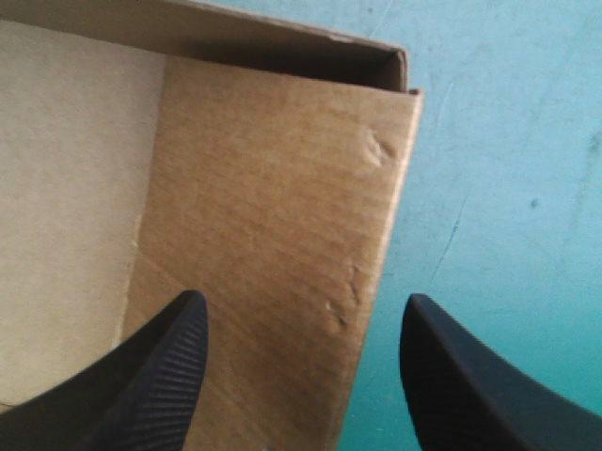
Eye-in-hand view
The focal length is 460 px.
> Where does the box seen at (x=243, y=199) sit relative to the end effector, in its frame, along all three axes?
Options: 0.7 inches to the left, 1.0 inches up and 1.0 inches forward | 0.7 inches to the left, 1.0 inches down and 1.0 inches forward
0.7 inches to the left, 1.0 inches up and 1.0 inches forward
